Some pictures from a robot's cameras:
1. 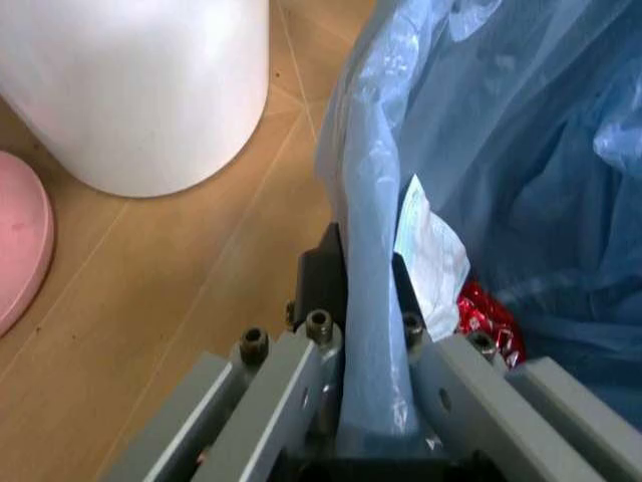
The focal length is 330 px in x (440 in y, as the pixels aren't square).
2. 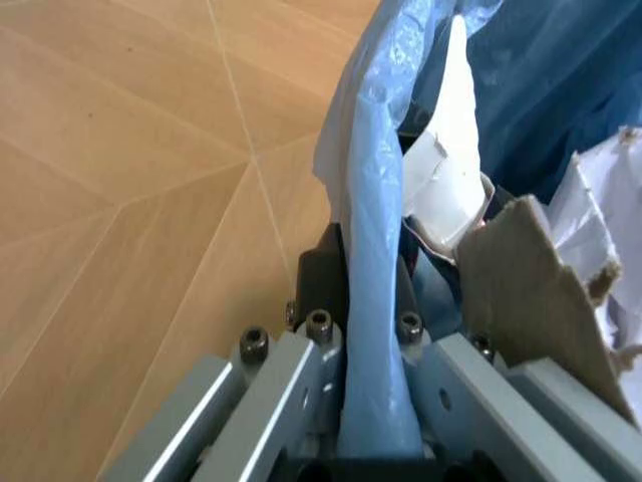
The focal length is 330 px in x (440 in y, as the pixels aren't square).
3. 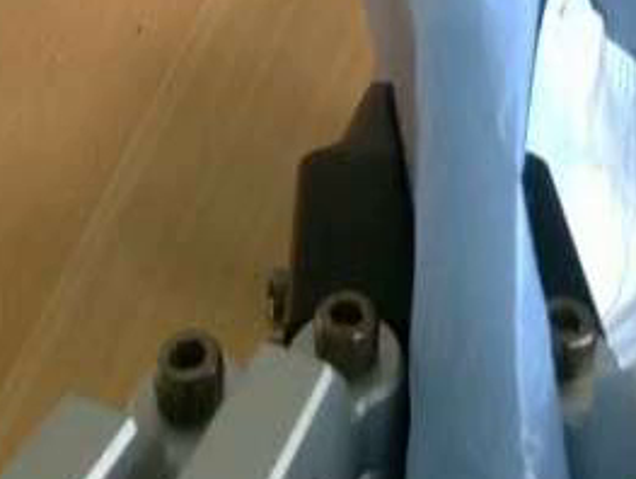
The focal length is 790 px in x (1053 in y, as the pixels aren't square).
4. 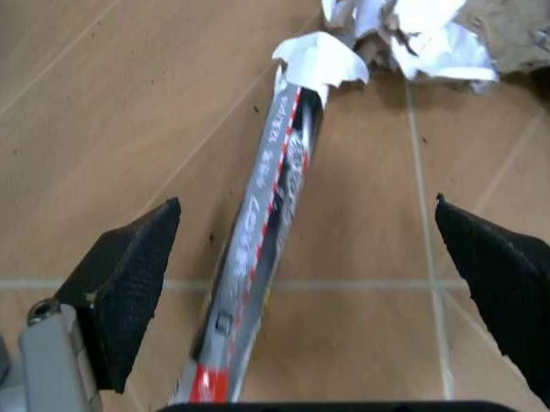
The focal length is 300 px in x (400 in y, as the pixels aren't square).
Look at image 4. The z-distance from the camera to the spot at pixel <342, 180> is 18.2 centimetres.
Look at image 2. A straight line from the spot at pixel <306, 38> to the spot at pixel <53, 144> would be 45.1 centimetres long.
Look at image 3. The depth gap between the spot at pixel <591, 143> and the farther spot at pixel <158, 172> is 25.3 centimetres.
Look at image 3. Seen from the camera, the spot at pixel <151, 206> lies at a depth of 42.2 centimetres.
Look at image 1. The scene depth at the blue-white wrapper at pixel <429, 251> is 18.2 centimetres.
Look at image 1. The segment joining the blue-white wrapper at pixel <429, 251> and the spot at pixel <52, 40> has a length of 32.3 centimetres.
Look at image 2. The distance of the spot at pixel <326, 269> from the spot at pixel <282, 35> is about 60.6 centimetres.
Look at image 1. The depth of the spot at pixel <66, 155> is 39.3 centimetres.
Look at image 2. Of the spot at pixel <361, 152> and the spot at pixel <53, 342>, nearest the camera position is the spot at pixel <361, 152>.
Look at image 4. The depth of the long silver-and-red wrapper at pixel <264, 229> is 15.1 centimetres.
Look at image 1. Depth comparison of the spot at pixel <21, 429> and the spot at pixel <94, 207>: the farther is the spot at pixel <94, 207>.
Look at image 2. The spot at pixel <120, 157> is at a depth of 49.9 centimetres.
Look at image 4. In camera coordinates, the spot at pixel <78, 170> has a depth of 21.0 centimetres.
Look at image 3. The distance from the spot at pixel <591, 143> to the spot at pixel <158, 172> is 29.4 centimetres.
